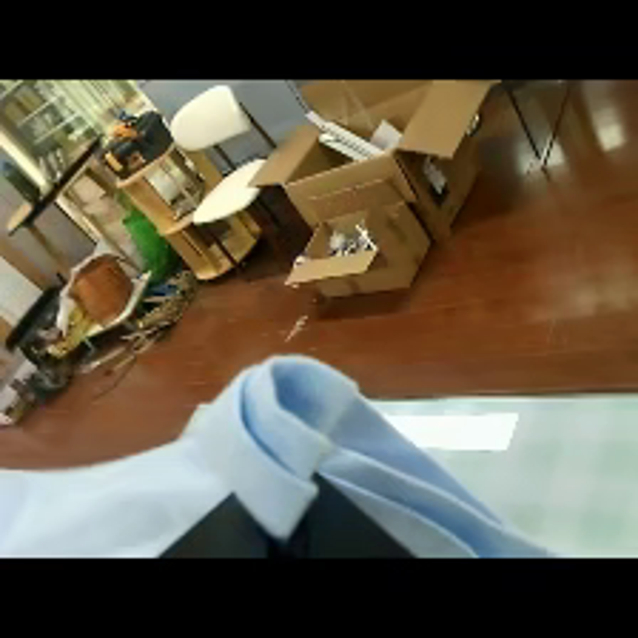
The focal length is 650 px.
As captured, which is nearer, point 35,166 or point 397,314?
point 397,314

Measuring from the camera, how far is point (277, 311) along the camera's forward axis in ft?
6.717

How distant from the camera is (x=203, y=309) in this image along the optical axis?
2.353m

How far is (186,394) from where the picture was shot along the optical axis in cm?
204.3

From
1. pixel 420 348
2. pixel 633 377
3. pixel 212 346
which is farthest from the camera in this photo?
pixel 212 346

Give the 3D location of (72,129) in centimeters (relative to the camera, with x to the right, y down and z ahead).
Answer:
(-82.3, -91.0, 263.4)

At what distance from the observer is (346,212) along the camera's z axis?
185.2 cm

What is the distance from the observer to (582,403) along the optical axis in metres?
0.675

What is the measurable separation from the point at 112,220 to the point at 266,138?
2.569ft

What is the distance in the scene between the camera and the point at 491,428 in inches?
28.30

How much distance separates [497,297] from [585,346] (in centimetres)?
28.0

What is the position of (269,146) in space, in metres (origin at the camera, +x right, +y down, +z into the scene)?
(-0.026, -0.669, 2.093)

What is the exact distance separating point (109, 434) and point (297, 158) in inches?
42.01

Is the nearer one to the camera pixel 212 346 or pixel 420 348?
pixel 420 348

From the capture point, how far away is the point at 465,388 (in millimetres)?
1389

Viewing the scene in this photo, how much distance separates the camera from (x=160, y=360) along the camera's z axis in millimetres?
2288

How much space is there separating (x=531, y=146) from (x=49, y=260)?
1966 mm

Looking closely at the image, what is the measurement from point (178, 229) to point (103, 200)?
17.90 inches

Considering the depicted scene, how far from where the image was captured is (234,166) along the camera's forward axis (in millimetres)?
2158

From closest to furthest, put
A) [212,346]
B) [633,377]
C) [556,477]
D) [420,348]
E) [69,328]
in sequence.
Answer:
1. [556,477]
2. [633,377]
3. [420,348]
4. [212,346]
5. [69,328]

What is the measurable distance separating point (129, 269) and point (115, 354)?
35.5 centimetres

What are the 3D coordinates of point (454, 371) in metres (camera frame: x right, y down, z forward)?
(0.392, 0.036, 1.444)

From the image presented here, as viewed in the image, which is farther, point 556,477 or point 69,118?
point 69,118
